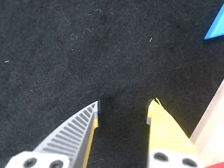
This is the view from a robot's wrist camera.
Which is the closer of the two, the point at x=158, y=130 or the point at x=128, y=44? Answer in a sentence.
Between the point at x=158, y=130 and the point at x=128, y=44, the one that comes first in depth is the point at x=158, y=130.
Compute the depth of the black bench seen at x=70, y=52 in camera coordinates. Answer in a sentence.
From the viewpoint of this photo, the black bench seen at x=70, y=52 is 12.6cm away.
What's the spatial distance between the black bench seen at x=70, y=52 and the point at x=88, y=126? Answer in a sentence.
The distance separating the black bench seen at x=70, y=52 and the point at x=88, y=126 is roughly 6.1cm.
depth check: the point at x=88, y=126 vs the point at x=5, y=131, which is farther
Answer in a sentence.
Between the point at x=88, y=126 and the point at x=5, y=131, the one lying at greater depth is the point at x=5, y=131.
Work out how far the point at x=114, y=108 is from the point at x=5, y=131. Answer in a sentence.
Measured point to point, the point at x=114, y=108 and the point at x=5, y=131 are 8.9cm apart.
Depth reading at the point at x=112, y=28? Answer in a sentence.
From the look of it, the point at x=112, y=28 is 12.7cm from the camera.
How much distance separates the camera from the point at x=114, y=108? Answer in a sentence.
The estimated depth of the point at x=114, y=108 from the camera is 13.1cm.
